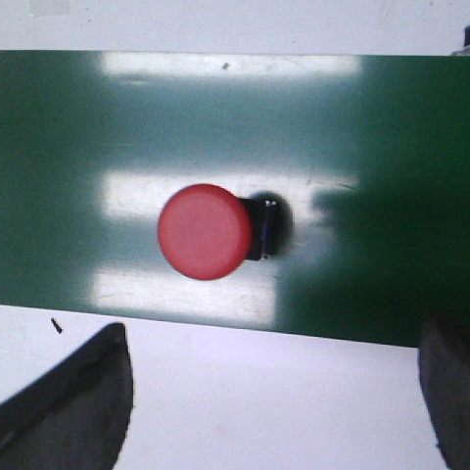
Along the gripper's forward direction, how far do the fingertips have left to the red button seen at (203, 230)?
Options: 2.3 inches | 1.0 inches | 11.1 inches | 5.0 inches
2.3 inches
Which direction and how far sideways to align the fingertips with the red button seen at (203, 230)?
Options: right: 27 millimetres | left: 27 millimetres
left: 27 millimetres
